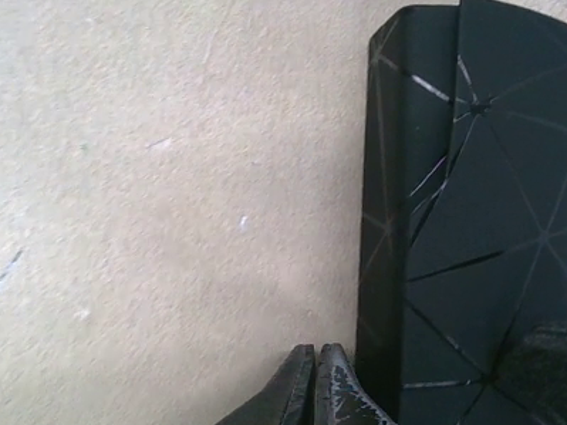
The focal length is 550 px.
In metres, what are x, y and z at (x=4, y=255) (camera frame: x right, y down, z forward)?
(-0.064, 0.010, 0.136)

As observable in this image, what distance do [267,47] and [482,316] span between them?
0.090 meters

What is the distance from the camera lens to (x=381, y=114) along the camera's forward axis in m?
0.143

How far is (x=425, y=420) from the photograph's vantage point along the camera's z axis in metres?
0.125

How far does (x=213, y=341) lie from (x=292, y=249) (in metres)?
0.032

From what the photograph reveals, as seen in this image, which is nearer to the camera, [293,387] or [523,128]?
[293,387]

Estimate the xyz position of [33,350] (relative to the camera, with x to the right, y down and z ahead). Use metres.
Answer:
(-0.059, 0.033, 0.136)

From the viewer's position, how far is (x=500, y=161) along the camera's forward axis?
0.428 ft

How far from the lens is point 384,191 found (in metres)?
0.140

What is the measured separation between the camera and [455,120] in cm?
13.0

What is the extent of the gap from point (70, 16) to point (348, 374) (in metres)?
0.106

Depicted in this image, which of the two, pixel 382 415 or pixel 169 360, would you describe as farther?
pixel 169 360

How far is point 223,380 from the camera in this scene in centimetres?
14.6

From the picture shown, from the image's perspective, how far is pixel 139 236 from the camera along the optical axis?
143 mm

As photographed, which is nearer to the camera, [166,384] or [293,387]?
[293,387]

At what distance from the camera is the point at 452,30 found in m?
0.132

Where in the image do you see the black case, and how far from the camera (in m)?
(476, 203), 0.129 m

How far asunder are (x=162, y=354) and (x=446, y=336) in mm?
72
